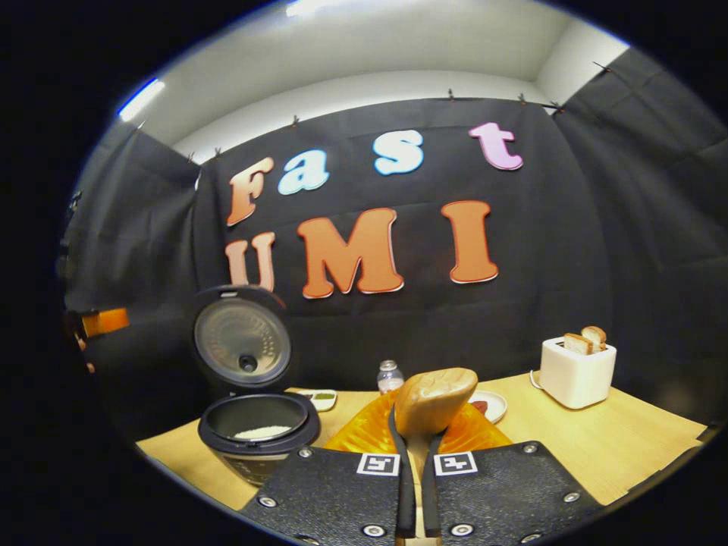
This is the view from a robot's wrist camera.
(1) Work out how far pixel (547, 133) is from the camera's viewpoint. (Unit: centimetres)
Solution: 65
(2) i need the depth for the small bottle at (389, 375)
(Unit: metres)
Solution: 0.50
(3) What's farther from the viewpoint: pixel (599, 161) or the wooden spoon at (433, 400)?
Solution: pixel (599, 161)
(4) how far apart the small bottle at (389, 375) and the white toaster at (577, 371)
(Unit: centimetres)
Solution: 42
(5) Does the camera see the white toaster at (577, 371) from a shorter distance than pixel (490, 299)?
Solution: Yes
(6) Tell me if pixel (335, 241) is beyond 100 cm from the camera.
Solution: No
